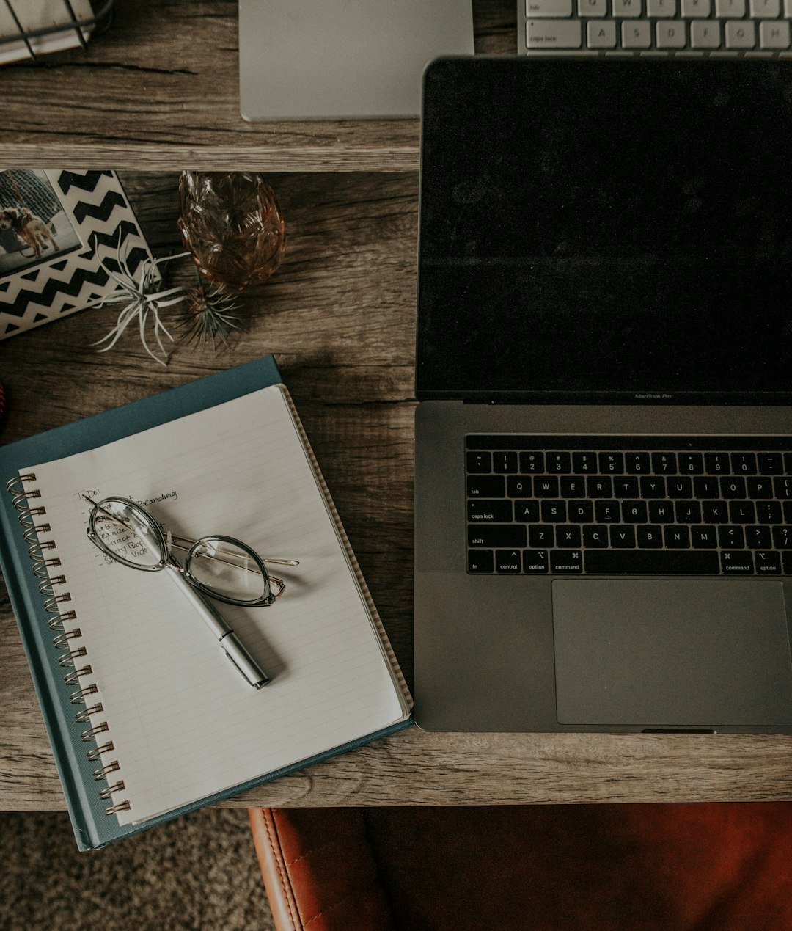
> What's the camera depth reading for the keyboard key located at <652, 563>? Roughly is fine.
Approximately 33 inches
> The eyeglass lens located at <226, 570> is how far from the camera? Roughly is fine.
Approximately 32 inches
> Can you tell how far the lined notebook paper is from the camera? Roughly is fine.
Approximately 32 inches
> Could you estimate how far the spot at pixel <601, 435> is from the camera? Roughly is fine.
Approximately 33 inches
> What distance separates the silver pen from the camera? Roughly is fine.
Approximately 31 inches
